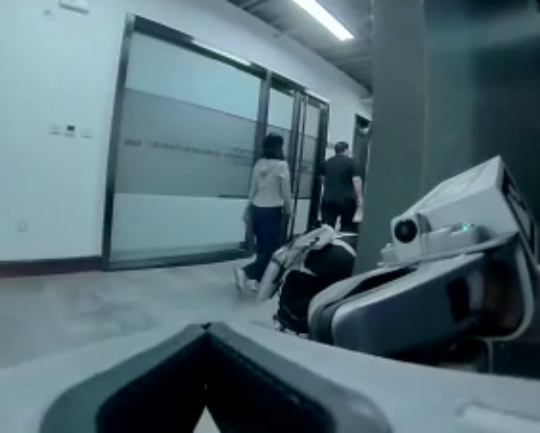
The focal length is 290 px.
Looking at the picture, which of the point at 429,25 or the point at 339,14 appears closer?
the point at 429,25

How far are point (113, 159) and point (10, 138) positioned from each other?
929mm

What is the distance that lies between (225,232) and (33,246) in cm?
216.5

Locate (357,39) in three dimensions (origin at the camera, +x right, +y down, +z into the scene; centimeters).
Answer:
(130.8, -242.0, 365.0)

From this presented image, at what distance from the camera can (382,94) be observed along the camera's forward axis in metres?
0.759

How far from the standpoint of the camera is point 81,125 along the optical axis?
2.093 meters

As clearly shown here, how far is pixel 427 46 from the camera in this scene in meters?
0.663

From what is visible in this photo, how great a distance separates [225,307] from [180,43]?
269.6 centimetres

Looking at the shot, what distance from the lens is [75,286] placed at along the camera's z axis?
2.040 m

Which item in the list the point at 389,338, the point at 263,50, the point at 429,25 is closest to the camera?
the point at 389,338

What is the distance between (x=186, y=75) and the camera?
2819 mm

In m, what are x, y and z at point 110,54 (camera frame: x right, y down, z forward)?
(-1.430, -1.503, 2.144)

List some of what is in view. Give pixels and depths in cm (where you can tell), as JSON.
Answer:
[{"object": "frosted glass partition", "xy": [179, 146]}, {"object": "dark pillar", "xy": [437, 50], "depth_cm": 65.0}]

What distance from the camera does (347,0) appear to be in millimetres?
2839

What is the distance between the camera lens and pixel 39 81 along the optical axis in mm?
1739

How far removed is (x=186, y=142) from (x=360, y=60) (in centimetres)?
327.6

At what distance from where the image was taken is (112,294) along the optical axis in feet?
6.877

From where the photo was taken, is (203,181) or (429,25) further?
(203,181)
